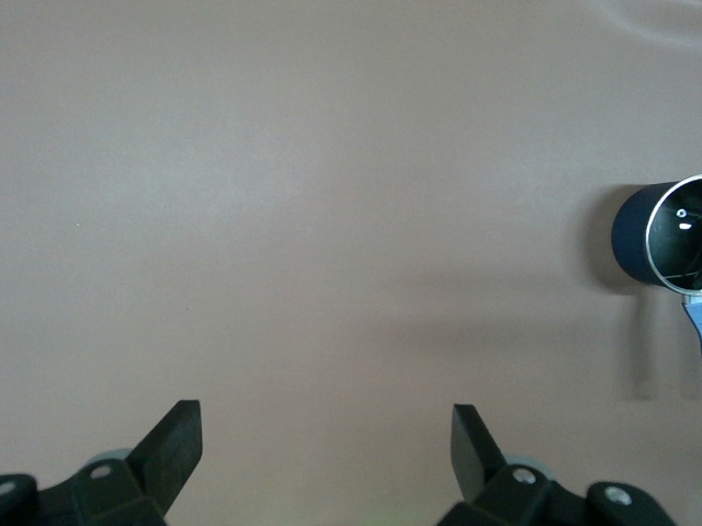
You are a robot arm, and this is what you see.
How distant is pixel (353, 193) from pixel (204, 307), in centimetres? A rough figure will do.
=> 29 cm
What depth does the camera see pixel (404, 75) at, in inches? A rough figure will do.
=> 25 in
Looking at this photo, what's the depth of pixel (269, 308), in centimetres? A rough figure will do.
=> 67 cm
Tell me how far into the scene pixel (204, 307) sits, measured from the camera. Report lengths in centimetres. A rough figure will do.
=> 66 cm
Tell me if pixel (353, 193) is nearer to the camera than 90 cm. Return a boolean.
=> true
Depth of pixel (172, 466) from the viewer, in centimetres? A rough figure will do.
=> 13 cm
